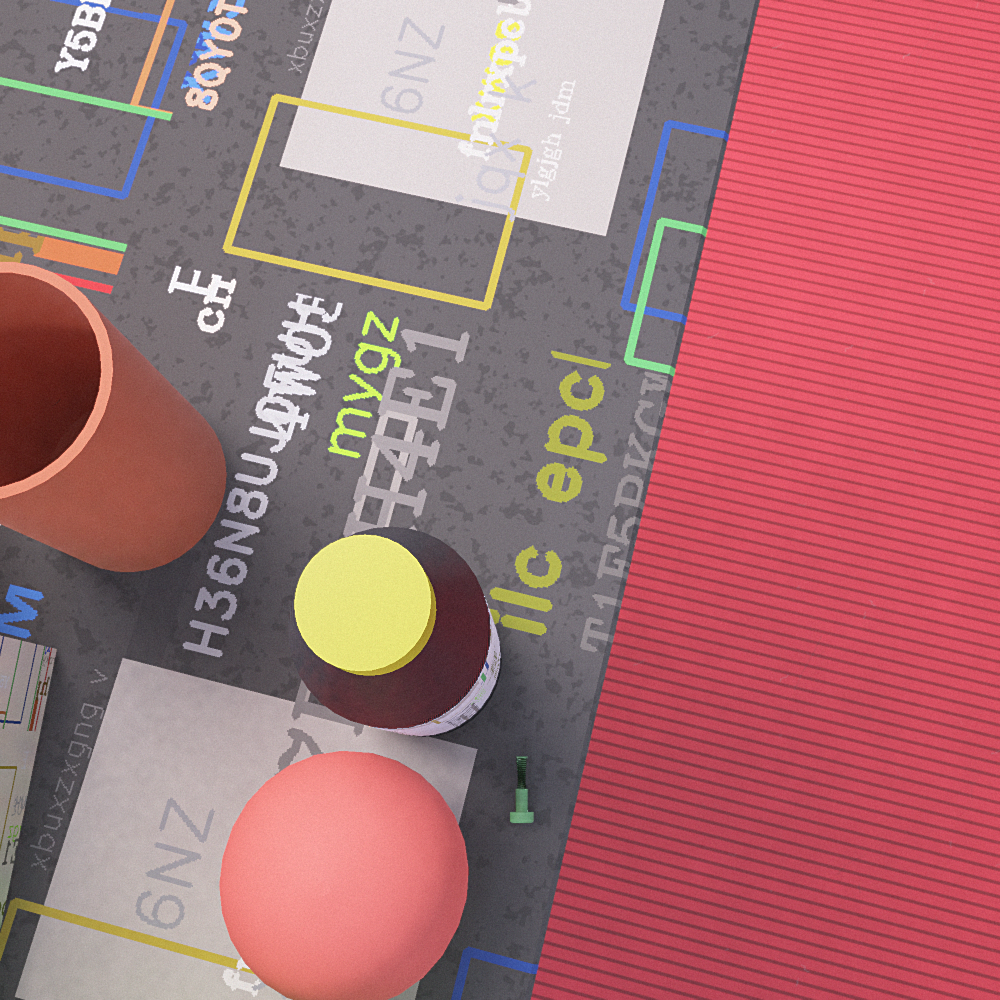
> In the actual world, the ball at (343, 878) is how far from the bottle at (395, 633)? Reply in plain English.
The Euclidean distance from the ball at (343, 878) to the bottle at (395, 633) measures 9.1 centimetres.
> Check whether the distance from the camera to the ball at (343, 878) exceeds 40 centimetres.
No.
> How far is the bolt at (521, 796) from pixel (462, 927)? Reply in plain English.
Measured in 3D, the distance from the bolt at (521, 796) to pixel (462, 927) is 4.5 centimetres.
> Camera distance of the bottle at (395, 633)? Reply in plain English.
In camera coordinates, the bottle at (395, 633) has a depth of 25.2 centimetres.
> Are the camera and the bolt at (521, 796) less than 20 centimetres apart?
No.
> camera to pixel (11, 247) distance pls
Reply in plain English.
The distance from the camera to pixel (11, 247) comes out to 43.0 centimetres.
